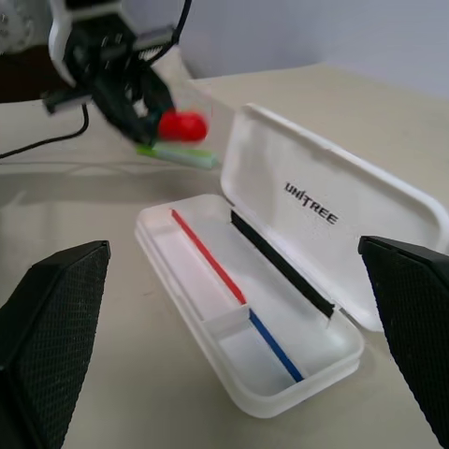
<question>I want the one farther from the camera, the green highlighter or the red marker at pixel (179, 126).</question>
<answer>The green highlighter.</answer>
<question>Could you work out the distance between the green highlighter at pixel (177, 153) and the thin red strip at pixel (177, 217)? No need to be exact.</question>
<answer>14 cm.</answer>
